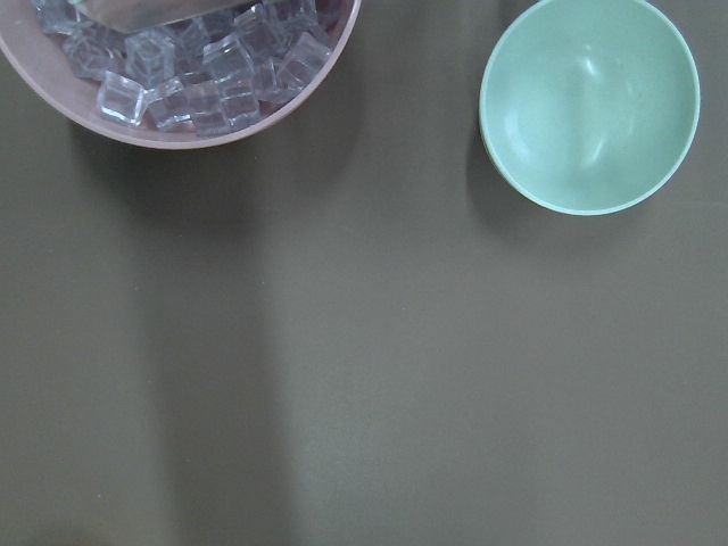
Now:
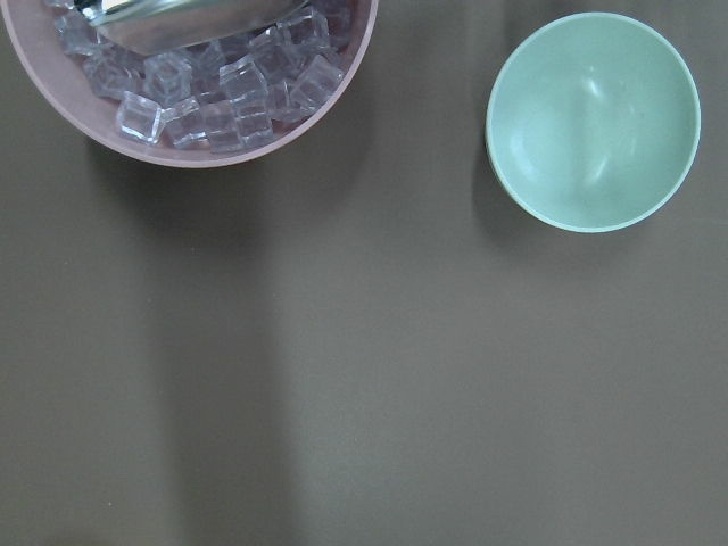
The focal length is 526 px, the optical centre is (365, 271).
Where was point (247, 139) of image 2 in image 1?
[233, 121]
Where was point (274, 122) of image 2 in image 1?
[261, 103]
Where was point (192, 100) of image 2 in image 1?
[176, 81]
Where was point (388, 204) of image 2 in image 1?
[380, 188]
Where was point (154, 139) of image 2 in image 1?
[136, 121]
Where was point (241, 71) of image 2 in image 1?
[225, 49]
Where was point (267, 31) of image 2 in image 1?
[253, 8]
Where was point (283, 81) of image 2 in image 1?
[270, 60]
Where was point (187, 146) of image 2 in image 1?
[171, 128]
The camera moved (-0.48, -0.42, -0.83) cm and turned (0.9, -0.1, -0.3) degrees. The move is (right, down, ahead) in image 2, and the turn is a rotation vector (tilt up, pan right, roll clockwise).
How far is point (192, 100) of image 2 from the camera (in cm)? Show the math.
Match in image 1: (176, 81)
Lens distortion: small
With the camera's turn undone = (176, 81) rotated by (-0.9, 0.1, 0.3) degrees = (179, 89)
Disparity in x = 179 - 192 = -13 px
Pixels from centre = 179 - 365 = -186 px
Depth = (focal length × move right - pixels from centre × move ahead) / disparity = (526 × (-0.48) - (-186) × (-0.83)) / (-13) = (-252.48 - 154.38) / (-13) = -406.86 / (-13) = 31.3 cm
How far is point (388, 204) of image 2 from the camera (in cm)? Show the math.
Match in image 1: (380, 188)
Lens distortion: small
With the camera's turn undone = (380, 188) rotated by (-0.9, 0.1, 0.3) degrees = (381, 197)
Disparity in x = 381 - 388 = -7 px, too small to triangulate
Depth by eye ≈ 38.1 cm
